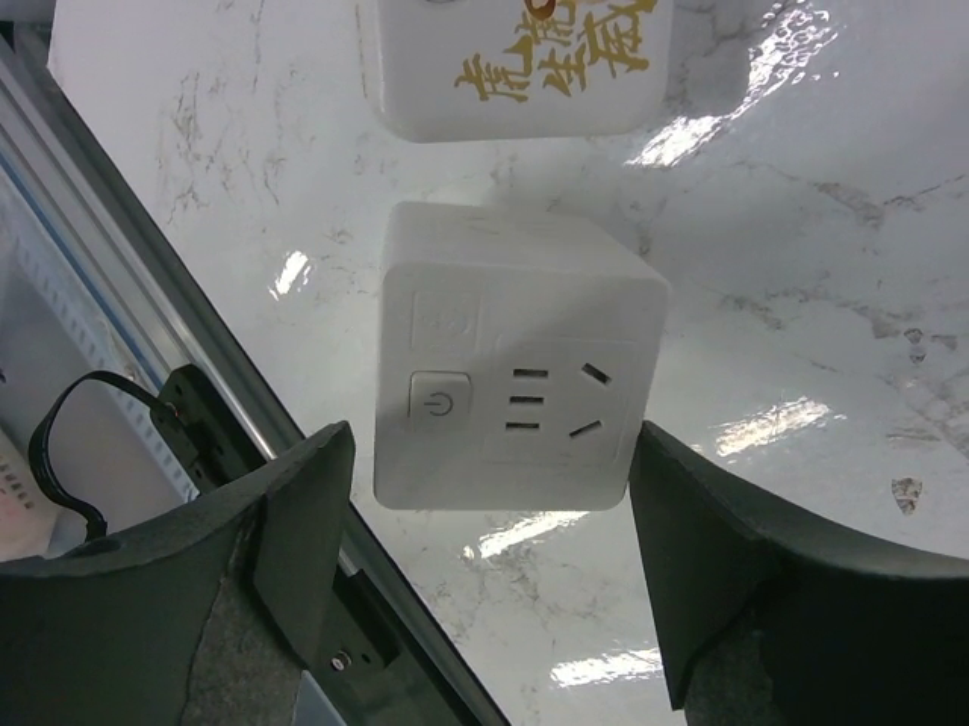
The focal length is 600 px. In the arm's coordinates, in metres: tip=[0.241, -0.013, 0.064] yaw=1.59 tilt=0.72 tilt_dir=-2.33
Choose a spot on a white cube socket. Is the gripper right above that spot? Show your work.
White cube socket: at (523, 318)
Spot straight below the gripper: (486, 439)
Gap right in the image ≈ 0.016 m
Gap up in the image ≈ 0.038 m
Image right, in the arm's axes = (cos(yaw), sin(yaw)) = (cos(1.59), sin(1.59)) = (-0.019, 1.000)
Image up, in the arm's axes = (-sin(yaw), cos(yaw)) = (-1.000, -0.019)
Move = gap right · image right + gap up · image up = 0.016 · (-0.019, 1.000) + 0.038 · (-1.000, -0.019) = (-0.038, 0.015) m
Goal = tip + move = (0.241, -0.013) + (-0.038, 0.015) = (0.203, 0.002) m
Distance to move = √((-0.038)² + 0.015²) = 0.041 m
Lined up (within 0.02 m)? 0.041 ≥ 0.02, so no
